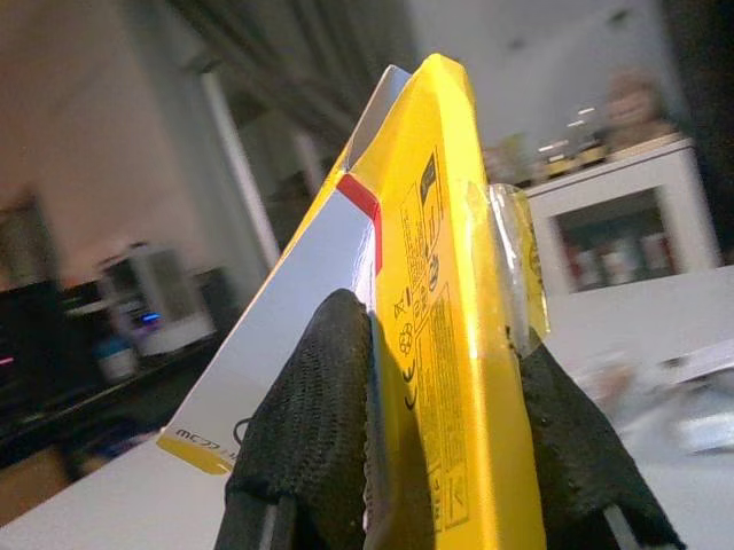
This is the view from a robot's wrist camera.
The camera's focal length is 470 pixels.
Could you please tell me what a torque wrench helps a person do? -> It helps tighten a bolt or nut to a specific torque.
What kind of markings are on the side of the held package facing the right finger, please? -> Small dark printed text and symbols
what depth is the surface at x=530, y=266 at
(Unit: inches) Leave out the unit. -> 2.6
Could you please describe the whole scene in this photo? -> Two dark, textured gripper fingers are holding a printed package above a pale surface in a room. The blurry background includes a white cabinet with items on top, draped curtains, and a dark surface with equipment on the left.
Is distance camera to the surface at x=656, y=232 smaller than 90 inches? -> Yep.
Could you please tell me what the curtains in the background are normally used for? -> They are normally used to cover a window, blocking light and giving privacy.
How far back from the lens is the yellow carton @ x=442, y=288 in inches? Leave out the unit. -> 2.8
